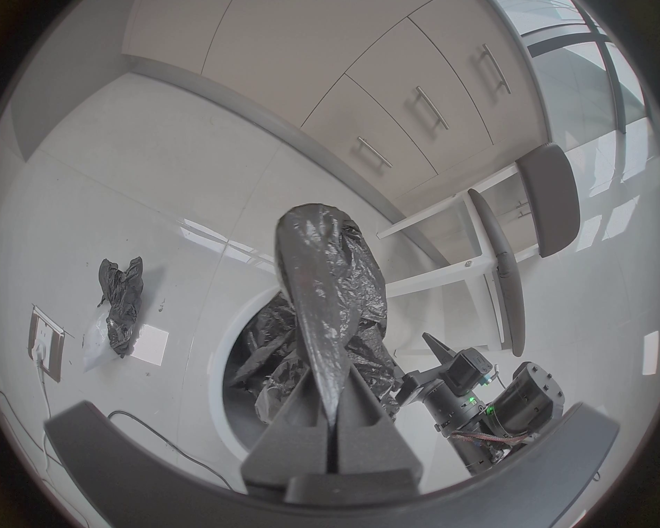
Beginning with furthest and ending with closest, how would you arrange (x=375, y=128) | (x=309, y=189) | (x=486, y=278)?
(x=309, y=189) → (x=375, y=128) → (x=486, y=278)

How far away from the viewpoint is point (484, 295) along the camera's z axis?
294 mm

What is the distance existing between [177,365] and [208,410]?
11.1cm

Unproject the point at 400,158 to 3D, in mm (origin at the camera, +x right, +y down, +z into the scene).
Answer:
(239, -355, 529)

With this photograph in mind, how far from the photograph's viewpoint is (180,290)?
295 millimetres

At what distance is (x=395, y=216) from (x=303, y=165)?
0.478 metres

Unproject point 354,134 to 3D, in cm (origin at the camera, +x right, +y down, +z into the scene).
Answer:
(7.7, -40.2, 48.4)

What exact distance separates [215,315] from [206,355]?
8.3 centimetres

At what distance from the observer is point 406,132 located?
446 mm

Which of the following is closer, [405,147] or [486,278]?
[486,278]

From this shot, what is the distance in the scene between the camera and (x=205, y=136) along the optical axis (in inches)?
15.61

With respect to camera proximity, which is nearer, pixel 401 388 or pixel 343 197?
pixel 401 388

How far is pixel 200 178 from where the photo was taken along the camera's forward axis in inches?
14.56

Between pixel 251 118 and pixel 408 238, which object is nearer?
pixel 251 118

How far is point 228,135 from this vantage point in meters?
0.446

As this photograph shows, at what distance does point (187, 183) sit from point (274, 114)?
35.0 cm

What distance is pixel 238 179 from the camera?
0.439 metres

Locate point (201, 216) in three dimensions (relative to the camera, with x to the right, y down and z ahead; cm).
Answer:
(-29.8, -11.0, 35.7)

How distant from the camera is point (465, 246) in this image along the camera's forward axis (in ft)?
2.827

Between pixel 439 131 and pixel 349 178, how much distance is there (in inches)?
14.69

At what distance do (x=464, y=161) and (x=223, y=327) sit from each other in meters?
0.846

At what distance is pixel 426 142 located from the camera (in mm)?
456

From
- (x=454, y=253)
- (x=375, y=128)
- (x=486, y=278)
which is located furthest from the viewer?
(x=454, y=253)
